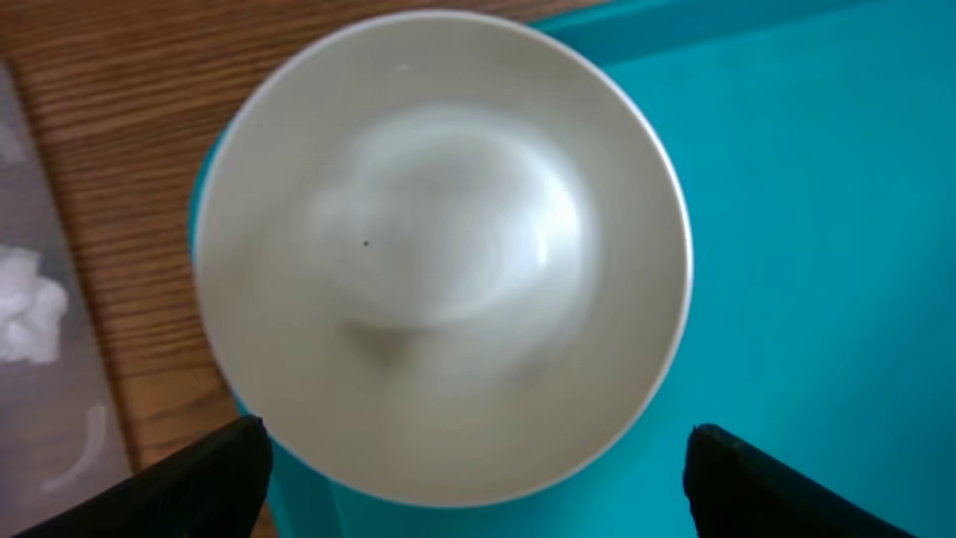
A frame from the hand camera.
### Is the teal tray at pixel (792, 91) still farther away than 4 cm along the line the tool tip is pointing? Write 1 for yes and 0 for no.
1

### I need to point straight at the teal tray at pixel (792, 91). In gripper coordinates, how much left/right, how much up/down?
Shift 9.8 cm right and 5.6 cm up.

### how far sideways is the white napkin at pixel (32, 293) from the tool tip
Should be 14.6 cm left.

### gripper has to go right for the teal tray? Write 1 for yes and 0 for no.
1

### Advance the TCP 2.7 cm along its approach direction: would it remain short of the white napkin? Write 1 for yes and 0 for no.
1

